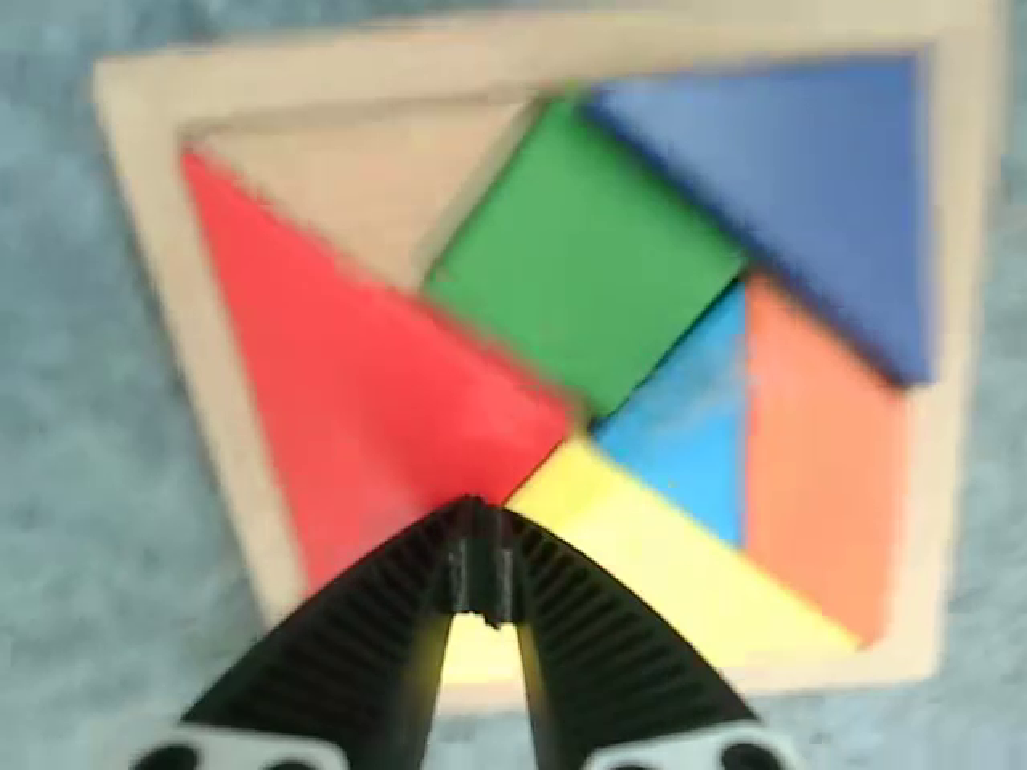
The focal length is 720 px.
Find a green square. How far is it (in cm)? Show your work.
Pixel: (586, 297)
Endpoints: (489, 190), (683, 335)
Size in pixels = √((683 − 489)² + (335 − 190)²) = 242 px
True size ≈ 3.6 cm
Depth = focal length × true size / size in pixels = 720 × 3.6 / 242 = 10.7 cm
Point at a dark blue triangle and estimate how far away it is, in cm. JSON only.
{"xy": [803, 169], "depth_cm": 9.9}
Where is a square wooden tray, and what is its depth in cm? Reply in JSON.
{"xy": [514, 40], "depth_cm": 9.9}
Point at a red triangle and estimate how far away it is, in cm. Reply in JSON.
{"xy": [361, 401], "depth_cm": 11.3}
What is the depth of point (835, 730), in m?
0.15
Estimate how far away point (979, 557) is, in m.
0.14
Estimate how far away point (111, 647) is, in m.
0.14
